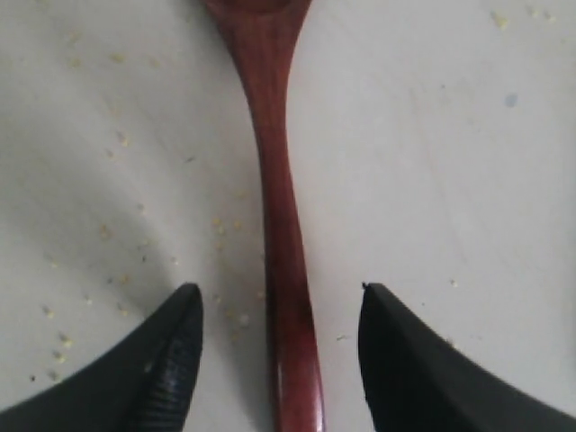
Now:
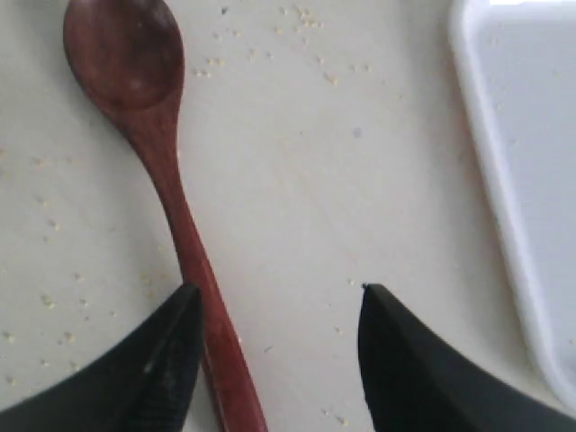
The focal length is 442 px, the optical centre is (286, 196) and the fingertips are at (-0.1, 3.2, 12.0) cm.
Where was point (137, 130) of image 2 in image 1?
[245, 43]
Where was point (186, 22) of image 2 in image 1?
out of view
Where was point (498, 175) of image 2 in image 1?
out of view
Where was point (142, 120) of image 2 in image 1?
[254, 29]
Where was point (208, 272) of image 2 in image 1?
[297, 239]
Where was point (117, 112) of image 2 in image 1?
[225, 12]
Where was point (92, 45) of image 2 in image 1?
out of view
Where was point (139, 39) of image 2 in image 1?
out of view
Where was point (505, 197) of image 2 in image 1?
out of view
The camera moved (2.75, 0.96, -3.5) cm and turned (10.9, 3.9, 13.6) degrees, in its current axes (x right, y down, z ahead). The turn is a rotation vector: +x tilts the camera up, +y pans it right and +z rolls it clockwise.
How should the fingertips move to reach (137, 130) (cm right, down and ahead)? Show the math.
In image 1: (245, 43)
Lens distortion: small
With the camera's turn undone = (245, 43) rotated by (-10.9, -3.9, -13.6) degrees = (193, 147)
Disparity in x = 193 - 137 = 56 px
Pixels from centre = 193 - 286 = -93 px
Depth = (focal length × move right - pixels from centre × move ahead) / disparity = (442 × 2.75 - (-93) × (-3.5)) / 56 = (1215.5 - 325.5) / 56 = 890 / 56 = 15.9 cm
Right of the camera = (x - centre x) × depth / focal length = (137 - 286) × 15.9 / 442 = -5.4 cm
Down from the camera = (y - centre y) × depth / focal length = (130 - 196) × 15.9 / 442 = -2.4 cm
From the fingertips = (right, down, depth) - fingertips = (-5.4, -2.4, 15.9) - (-0.1, 3.2, 12.0) = (-5.3, -5.6, 3.9) cm
If I closed now, would that point be between the fingertips? no
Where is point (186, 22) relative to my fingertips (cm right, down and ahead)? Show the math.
In image 1: out of view, so can't triangulate
Depth by eye ≈ 18.6 cm
Right of the camera ≈ -4.1 cm
Down from the camera ≈ -7.2 cm
From the fingertips = (right, down, depth) - fingertips = (-4.1, -7.2, 18.6) - (-0.1, 3.2, 12.0) = (-4.0, -10.4, 6.6) cm
If I closed now, would that point be between the fingertips? no
